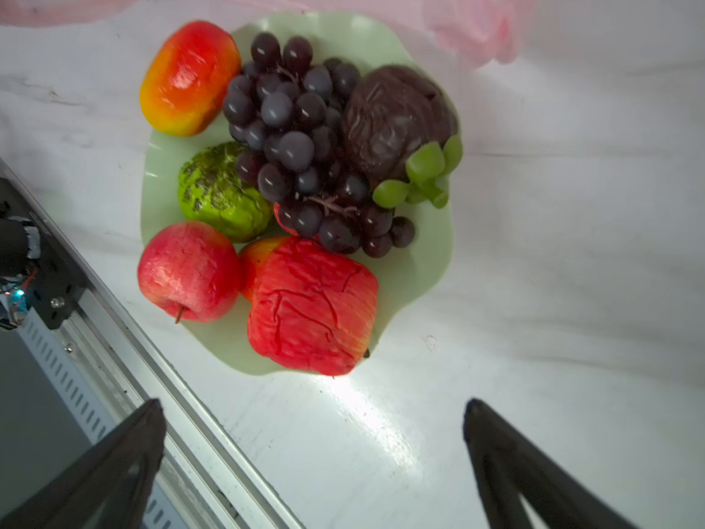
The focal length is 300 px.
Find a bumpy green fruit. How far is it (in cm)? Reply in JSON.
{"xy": [221, 202], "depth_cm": 19.8}
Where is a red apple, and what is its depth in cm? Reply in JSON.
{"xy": [188, 271], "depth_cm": 17.2}
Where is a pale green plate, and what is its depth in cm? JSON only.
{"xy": [348, 36], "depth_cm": 19.3}
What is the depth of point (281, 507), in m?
0.25
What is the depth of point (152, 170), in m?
0.23
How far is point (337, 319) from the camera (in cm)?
14.3
